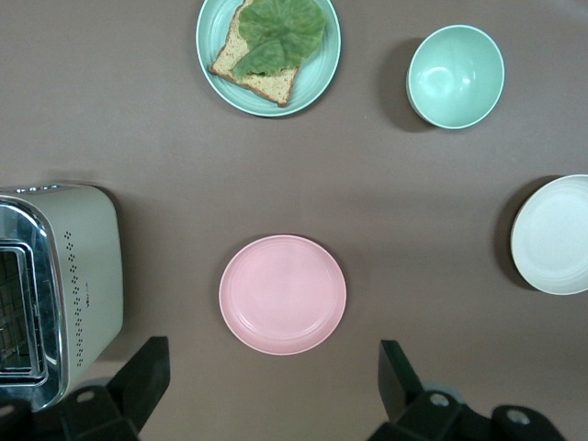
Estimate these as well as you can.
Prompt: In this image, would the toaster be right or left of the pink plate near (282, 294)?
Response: left

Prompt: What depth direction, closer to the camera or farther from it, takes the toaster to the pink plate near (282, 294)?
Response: farther

